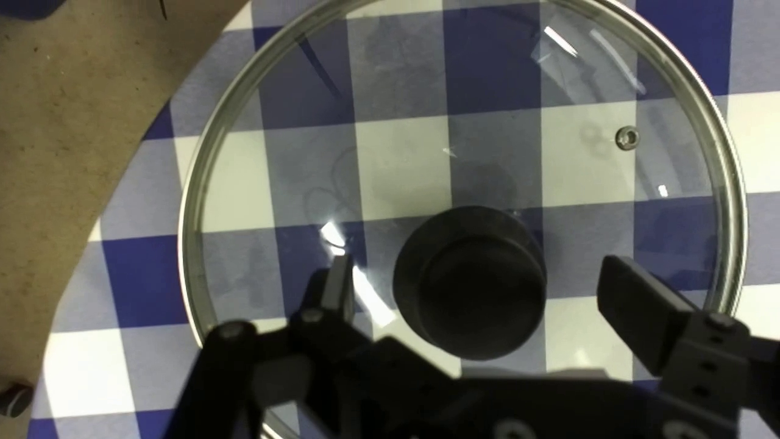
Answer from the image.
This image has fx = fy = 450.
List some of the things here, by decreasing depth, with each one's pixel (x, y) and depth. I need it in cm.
- glass pot lid: [353, 125]; 19.5 cm
- checkered tablecloth: [425, 108]; 19.3 cm

